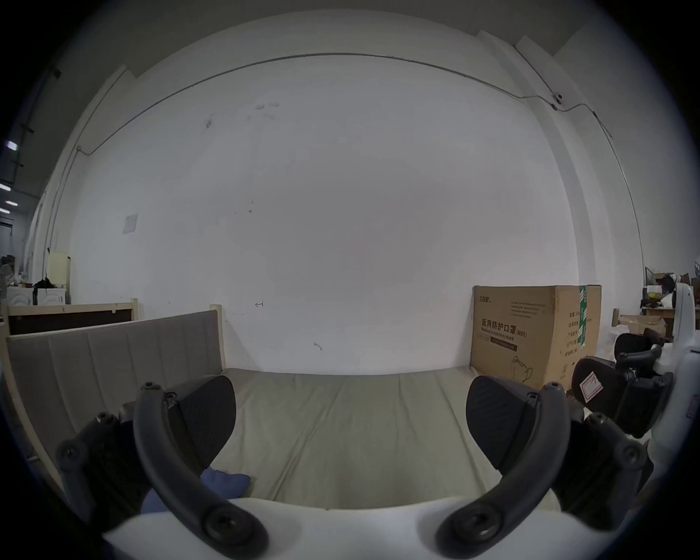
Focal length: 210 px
Operator: Depth of the spot at x=195, y=341 from the viewer (inches)? Just the number.
Robot: 30.9
Operator: What's the camera's distance to the spot at x=401, y=293 (inches)? Just the number.
Robot: 43.6
Operator: What's the depth to the spot at x=373, y=322 (inches)? Just the number.
Robot: 43.2
